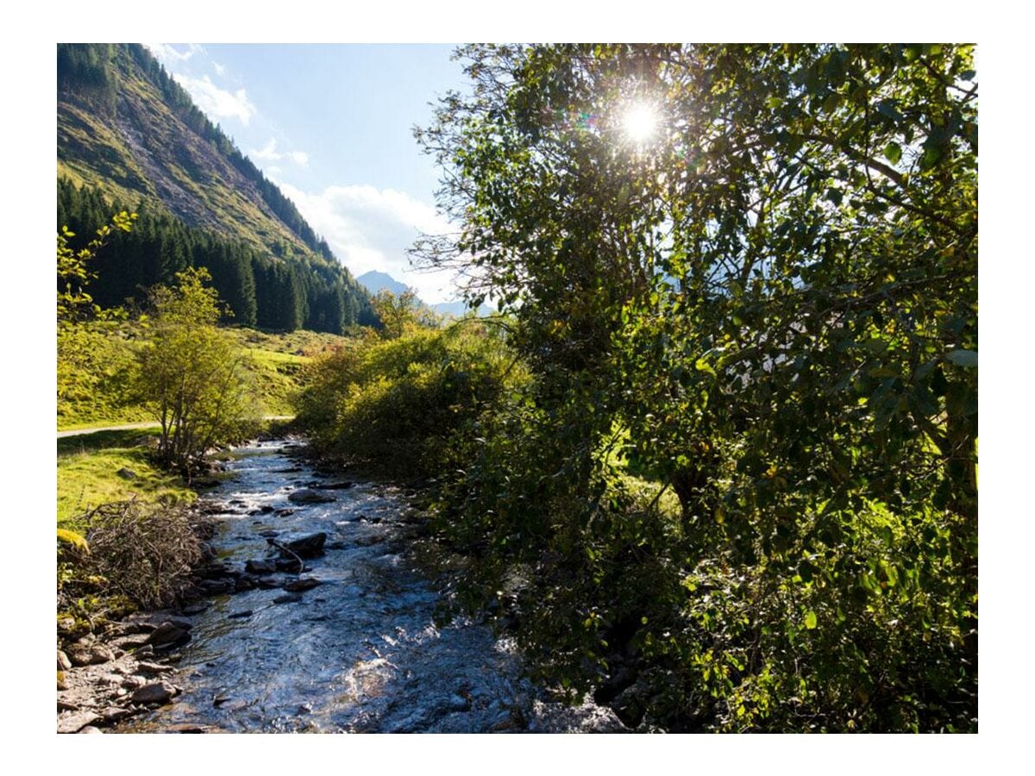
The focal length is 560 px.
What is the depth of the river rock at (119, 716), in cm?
649.2
